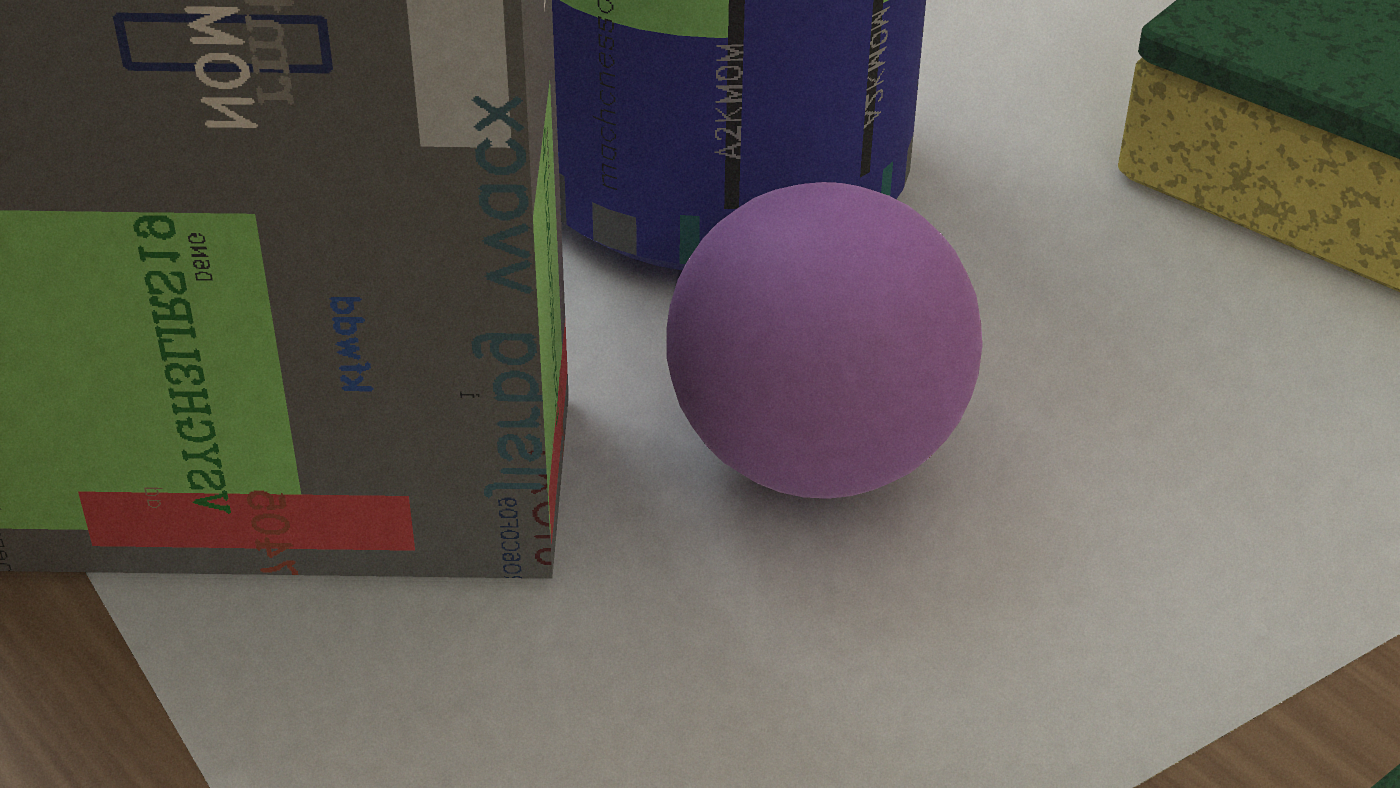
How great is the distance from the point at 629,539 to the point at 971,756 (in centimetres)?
6.0

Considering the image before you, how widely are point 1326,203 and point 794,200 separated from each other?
0.108m

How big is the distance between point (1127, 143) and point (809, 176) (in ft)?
0.220

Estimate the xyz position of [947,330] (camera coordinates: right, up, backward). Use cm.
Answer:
(3.4, 0.9, -27.4)

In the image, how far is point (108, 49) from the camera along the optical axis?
0.228 m

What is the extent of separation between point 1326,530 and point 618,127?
0.407ft

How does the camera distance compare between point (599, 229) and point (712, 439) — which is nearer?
point (712, 439)

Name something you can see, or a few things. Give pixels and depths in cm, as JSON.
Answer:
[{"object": "ball", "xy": [824, 340], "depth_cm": 26.7}]

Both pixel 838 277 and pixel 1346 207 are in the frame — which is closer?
pixel 838 277

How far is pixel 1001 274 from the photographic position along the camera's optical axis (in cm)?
34.0

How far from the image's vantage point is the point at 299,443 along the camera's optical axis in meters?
0.267

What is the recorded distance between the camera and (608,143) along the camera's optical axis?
1.053 ft

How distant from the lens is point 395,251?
246 millimetres

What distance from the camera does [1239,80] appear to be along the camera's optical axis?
0.334m

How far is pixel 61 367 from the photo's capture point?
259 mm

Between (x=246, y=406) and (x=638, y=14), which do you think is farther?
(x=638, y=14)

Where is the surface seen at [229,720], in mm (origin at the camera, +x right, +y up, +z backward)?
(-62, -43, -265)

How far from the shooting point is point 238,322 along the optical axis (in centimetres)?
25.4
